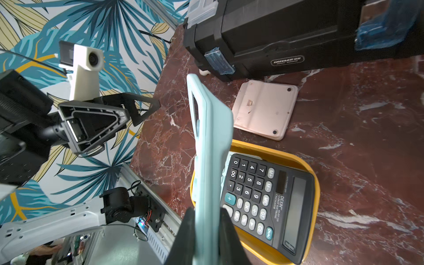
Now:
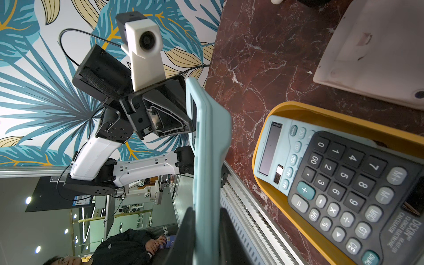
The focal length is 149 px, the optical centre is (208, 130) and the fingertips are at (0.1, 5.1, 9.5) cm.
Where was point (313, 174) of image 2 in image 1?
[233, 184]
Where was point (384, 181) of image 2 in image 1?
[266, 178]
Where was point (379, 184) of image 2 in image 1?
[265, 180]
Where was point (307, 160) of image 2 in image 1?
[229, 175]
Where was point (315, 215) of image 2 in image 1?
[237, 216]
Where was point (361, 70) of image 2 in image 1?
[250, 119]
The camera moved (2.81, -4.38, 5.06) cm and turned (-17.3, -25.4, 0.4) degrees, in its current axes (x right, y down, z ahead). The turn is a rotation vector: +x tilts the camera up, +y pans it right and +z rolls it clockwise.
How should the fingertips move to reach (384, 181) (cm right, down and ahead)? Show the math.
Match in image 1: (266, 178)
Lens distortion: small
Corrected for the turn = (266, 178) rotated by (17.3, 25.4, -0.4) degrees = (359, 138)
Disparity in y = 138 − 181 = -43 px
Pixels from centre = 138 − 130 = 8 px
Depth = (focal length × move down − pixels from centre × move ahead) / disparity = (149 × (-4.38) − 8 × 5.06) / (-43) = (-652.62 − 40.48) / (-43) = -693.1 / (-43) = 16.1 cm
Right of the camera ≈ 19.0 cm
Down from the camera ≈ 5.2 cm
From the fingertips = (right, down, depth) − fingertips = (19.0, 5.2, 16.1) − (0.1, 5.1, 9.5) = (18.9, 0.1, 6.6) cm
Between the fingers? no
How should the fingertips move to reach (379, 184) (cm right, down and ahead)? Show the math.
Match in image 1: (265, 180)
Lens distortion: small
Corrected for the turn = (265, 180) rotated by (17.3, 25.4, -0.4) degrees = (357, 140)
Disparity in y = 140 − 184 = -44 px
Pixels from centre = 140 − 130 = 10 px
Depth = (focal length × move down − pixels from centre × move ahead) / disparity = (149 × (-4.38) − 10 × 5.06) / (-44) = (-652.62 − 50.6) / (-44) = -703.22 / (-44) = 16.0 cm
Right of the camera ≈ 18.5 cm
Down from the camera ≈ 5.5 cm
From the fingertips = (right, down, depth) − fingertips = (18.5, 5.5, 16.0) − (0.1, 5.1, 9.5) = (18.4, 0.4, 6.5) cm
Between the fingers? no
